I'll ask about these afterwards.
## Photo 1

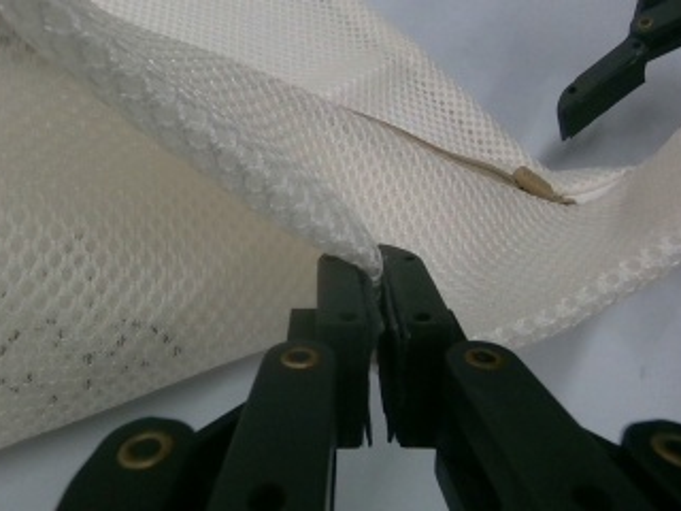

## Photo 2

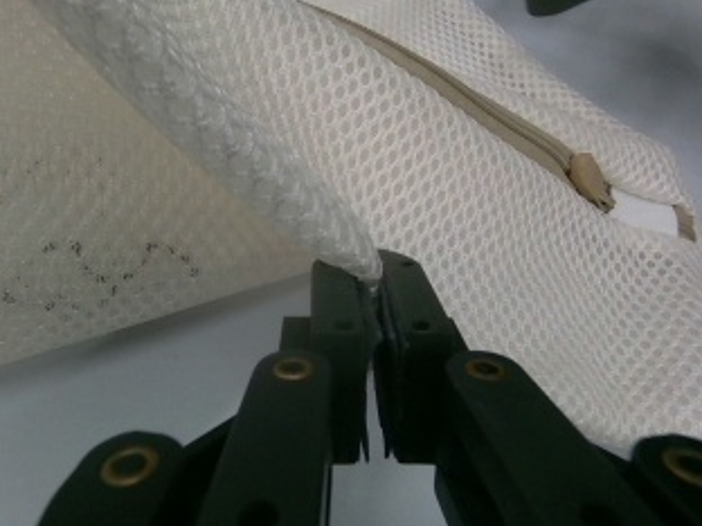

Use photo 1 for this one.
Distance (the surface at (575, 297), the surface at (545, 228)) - 43 millimetres
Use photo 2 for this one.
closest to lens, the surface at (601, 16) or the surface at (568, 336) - The surface at (568, 336)
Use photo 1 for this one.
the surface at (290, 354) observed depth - 71 millimetres
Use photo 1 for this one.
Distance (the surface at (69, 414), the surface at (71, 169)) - 65 millimetres
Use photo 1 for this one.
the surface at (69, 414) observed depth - 119 millimetres
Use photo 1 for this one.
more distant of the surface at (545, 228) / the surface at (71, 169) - The surface at (545, 228)
